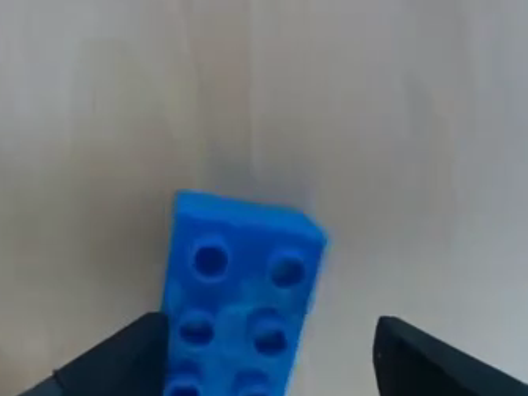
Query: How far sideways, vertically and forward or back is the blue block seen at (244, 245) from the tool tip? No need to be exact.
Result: Looks like 5 millimeters left, 21 millimeters up and 0 millimeters back.
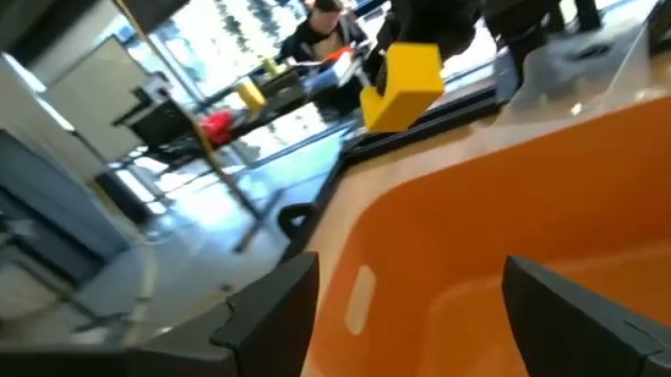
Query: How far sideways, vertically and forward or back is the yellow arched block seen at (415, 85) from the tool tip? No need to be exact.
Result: Looks like 18 millimeters right, 39 millimeters up and 181 millimeters forward.
